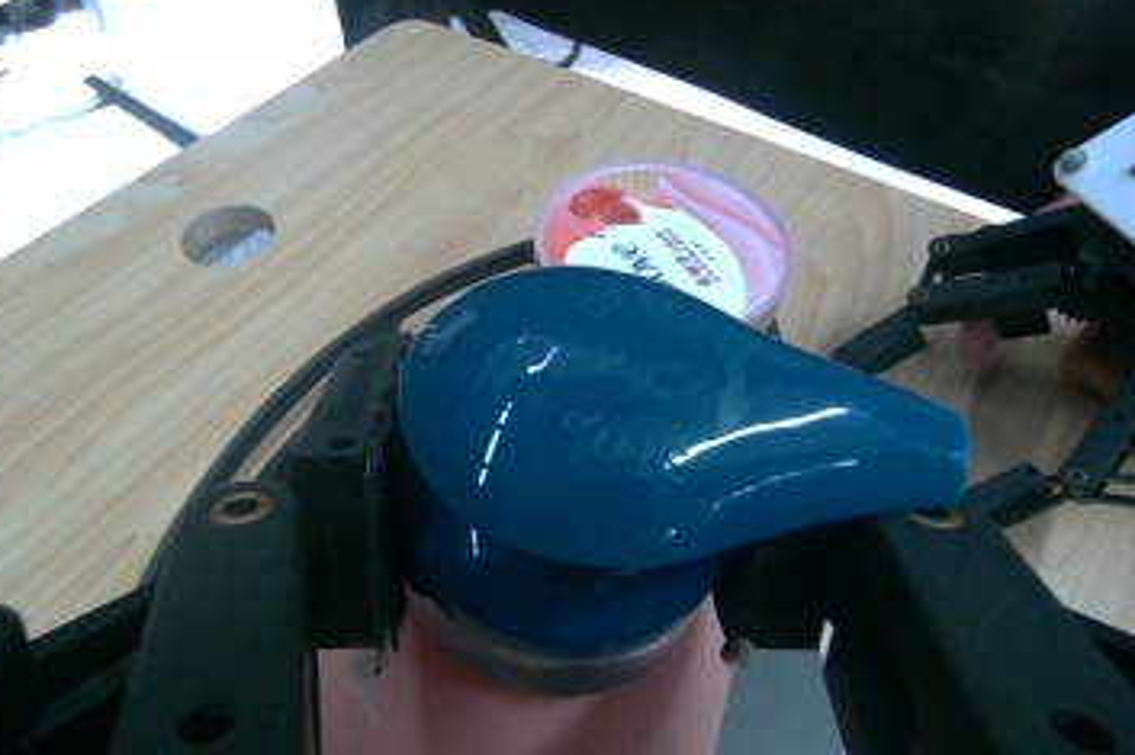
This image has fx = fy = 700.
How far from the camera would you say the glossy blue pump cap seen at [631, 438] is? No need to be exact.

Close to 7 centimetres.

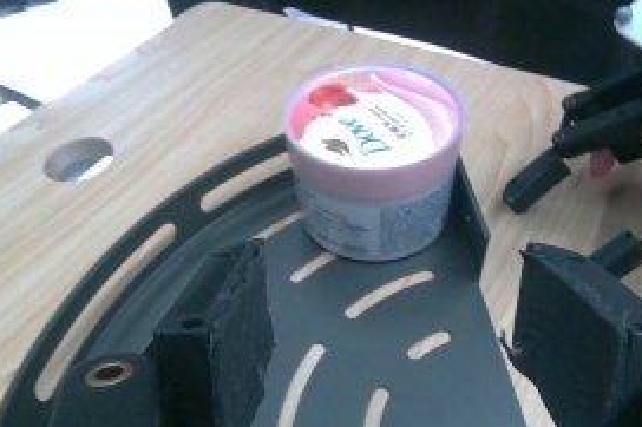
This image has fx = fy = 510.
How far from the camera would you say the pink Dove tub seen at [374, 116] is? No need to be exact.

Close to 27 centimetres.

